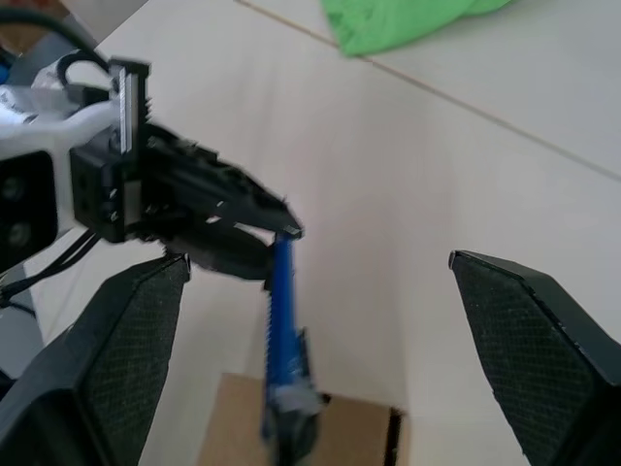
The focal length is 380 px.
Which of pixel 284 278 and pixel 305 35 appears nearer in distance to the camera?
pixel 284 278

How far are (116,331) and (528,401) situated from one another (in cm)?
7.5

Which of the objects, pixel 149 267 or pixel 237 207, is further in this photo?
pixel 237 207

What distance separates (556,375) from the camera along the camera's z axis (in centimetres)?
6.3

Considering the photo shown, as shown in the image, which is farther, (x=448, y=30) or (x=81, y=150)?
(x=448, y=30)

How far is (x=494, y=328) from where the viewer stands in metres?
0.08

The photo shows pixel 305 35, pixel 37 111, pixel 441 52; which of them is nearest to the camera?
pixel 37 111

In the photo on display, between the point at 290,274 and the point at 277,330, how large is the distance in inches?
1.03

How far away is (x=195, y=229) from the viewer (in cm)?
16.8

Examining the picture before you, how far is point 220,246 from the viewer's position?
160 mm

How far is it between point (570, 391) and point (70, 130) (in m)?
0.18

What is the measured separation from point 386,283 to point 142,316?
194 millimetres

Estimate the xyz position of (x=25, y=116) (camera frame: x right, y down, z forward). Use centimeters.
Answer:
(-13.4, -5.6, 18.3)

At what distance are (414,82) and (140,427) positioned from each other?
0.32 metres

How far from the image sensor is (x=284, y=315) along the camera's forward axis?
0.13 m

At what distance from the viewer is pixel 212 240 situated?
0.534ft

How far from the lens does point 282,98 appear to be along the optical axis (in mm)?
368

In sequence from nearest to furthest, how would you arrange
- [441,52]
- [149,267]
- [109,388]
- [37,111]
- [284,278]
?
1. [109,388]
2. [149,267]
3. [284,278]
4. [37,111]
5. [441,52]

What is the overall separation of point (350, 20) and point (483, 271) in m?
0.35

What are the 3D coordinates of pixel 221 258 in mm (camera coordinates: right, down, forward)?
(-34, 11, 156)

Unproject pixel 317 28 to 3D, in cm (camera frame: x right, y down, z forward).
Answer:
(1.4, -21.2, 39.7)

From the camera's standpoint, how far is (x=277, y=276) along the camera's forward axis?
0.14 m

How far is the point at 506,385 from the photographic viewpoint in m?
0.08
